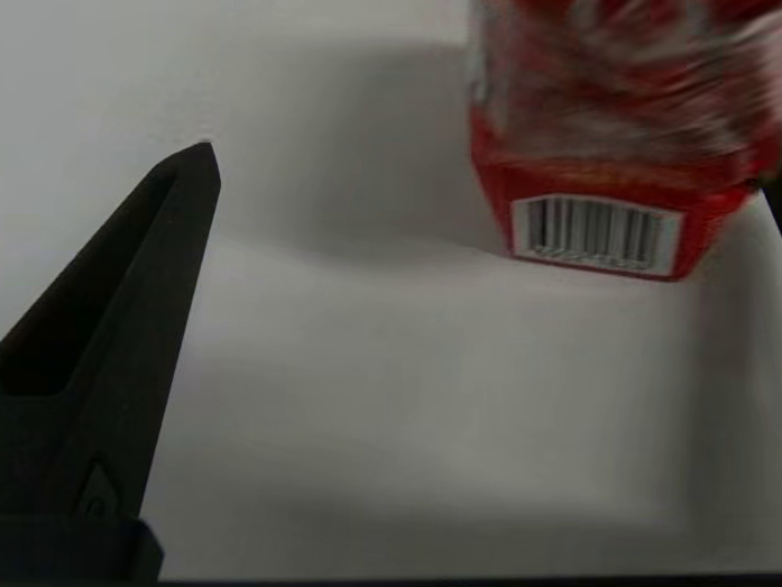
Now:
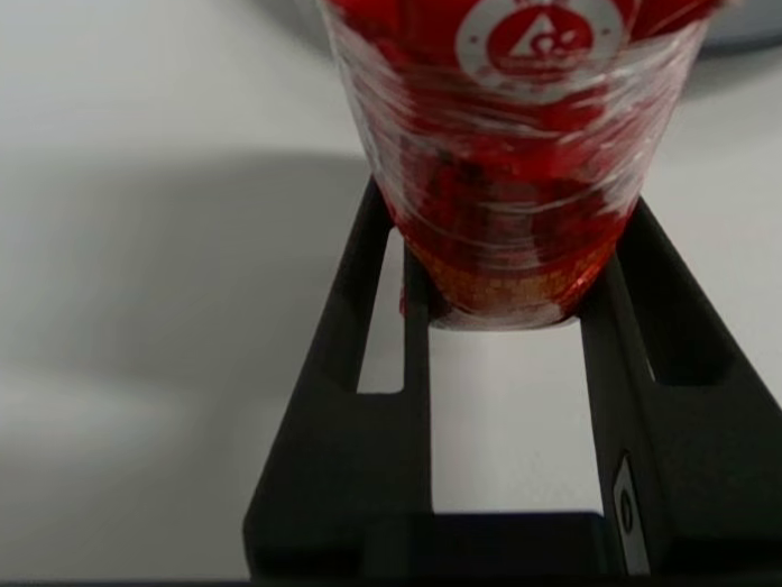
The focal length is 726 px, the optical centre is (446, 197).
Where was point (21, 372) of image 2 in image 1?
out of view
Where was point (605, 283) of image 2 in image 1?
on the gripper
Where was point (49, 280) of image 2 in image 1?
out of view
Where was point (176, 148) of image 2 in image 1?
out of view
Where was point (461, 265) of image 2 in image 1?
on the gripper
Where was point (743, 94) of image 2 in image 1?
out of view
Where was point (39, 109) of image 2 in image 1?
out of view
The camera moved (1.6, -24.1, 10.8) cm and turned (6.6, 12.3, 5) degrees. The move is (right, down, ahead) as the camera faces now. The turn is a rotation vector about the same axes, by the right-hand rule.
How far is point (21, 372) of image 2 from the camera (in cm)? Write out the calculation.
Same point in image 1: out of view, so can't triangulate
Estimated depth ≈ 15.5 cm
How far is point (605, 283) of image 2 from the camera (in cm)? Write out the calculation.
Same point in image 1: it moves with the camera, so can't triangulate
Estimated depth ≈ 9.0 cm
